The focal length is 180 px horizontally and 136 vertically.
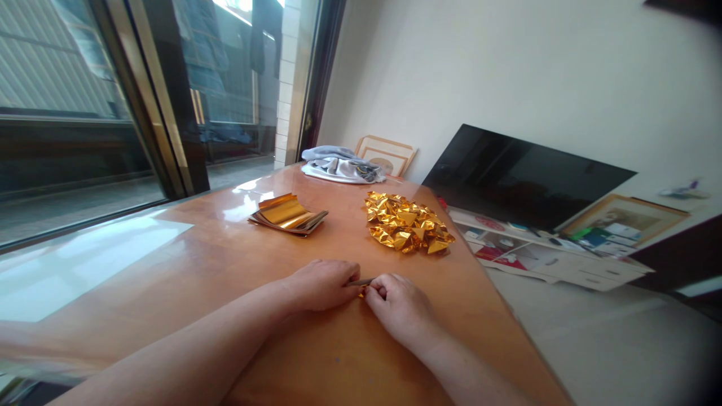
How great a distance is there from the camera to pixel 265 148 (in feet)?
5.933

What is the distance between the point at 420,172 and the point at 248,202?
4.254ft

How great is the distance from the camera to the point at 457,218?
1.474 metres

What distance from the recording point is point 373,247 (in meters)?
0.463

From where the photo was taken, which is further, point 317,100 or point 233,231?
point 317,100

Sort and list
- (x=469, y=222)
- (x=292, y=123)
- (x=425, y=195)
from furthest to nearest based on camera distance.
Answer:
(x=469, y=222)
(x=292, y=123)
(x=425, y=195)

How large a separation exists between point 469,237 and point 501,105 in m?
1.254

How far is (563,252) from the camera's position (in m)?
1.646

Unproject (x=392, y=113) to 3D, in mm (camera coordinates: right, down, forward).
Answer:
(227, -958, 1365)

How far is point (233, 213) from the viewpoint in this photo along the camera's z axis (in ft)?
1.471

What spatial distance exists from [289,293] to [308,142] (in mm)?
1400

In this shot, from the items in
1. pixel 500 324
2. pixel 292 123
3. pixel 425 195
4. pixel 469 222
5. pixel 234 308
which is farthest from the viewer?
pixel 469 222

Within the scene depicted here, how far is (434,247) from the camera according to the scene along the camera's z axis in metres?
0.473

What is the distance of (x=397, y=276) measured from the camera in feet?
1.042

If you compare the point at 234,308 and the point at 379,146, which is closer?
the point at 234,308

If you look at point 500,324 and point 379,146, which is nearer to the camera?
point 500,324

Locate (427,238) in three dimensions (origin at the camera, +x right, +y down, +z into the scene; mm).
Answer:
(183, 113, 507)

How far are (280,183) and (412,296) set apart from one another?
1.665 metres

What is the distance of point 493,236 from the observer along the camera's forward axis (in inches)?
74.26

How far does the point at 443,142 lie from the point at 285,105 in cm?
112.7

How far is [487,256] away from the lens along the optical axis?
173.3 centimetres

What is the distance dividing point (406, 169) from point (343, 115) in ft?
2.486

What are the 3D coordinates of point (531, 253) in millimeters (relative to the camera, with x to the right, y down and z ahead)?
(1579, 558, 1689)
